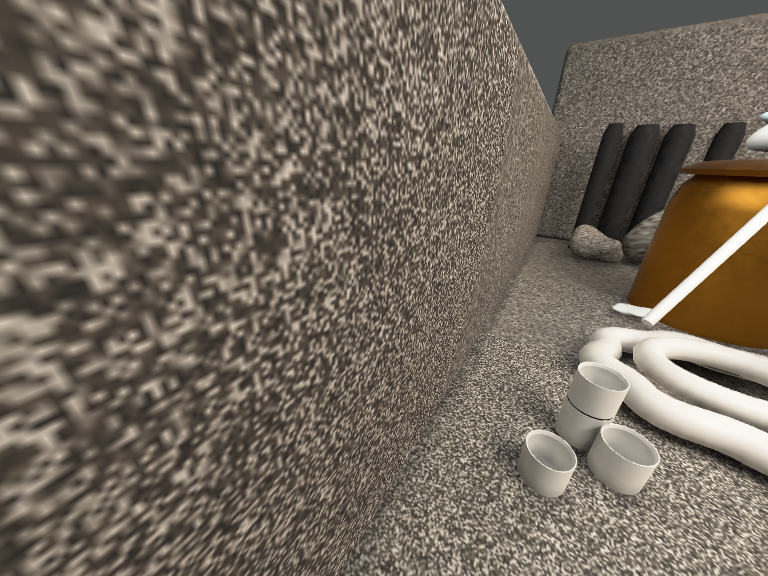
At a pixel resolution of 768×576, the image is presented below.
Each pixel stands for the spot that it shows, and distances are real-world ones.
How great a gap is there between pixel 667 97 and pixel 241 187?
3.021m

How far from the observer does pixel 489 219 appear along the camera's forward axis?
2.401 ft

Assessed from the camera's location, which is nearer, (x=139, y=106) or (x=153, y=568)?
(x=139, y=106)

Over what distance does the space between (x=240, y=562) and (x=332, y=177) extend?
0.333 m

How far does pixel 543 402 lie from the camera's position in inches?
32.07

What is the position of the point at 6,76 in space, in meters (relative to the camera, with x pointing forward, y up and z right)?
(0.087, 0.067, -0.120)

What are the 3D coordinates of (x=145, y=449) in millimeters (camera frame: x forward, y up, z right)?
(149, -88, -130)

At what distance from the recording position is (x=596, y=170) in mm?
2055

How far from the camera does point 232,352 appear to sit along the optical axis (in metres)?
0.179

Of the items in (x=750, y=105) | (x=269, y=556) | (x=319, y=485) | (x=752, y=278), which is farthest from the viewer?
(x=750, y=105)

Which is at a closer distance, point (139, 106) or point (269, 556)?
point (139, 106)

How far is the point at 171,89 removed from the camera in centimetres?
12.2

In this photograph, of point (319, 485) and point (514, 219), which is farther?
point (514, 219)

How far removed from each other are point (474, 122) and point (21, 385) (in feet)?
1.817

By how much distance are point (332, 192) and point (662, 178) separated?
2.844 metres

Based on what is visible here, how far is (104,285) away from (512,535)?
0.720 metres

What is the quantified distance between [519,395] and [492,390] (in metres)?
0.078

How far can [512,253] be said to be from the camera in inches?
53.41

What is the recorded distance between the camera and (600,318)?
50.07 inches

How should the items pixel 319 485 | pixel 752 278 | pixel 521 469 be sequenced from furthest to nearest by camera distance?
1. pixel 752 278
2. pixel 521 469
3. pixel 319 485

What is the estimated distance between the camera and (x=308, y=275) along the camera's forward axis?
220 mm

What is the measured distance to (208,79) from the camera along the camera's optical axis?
5.22 inches

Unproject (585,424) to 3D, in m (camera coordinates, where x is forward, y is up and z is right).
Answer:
(0.647, -0.322, 0.476)
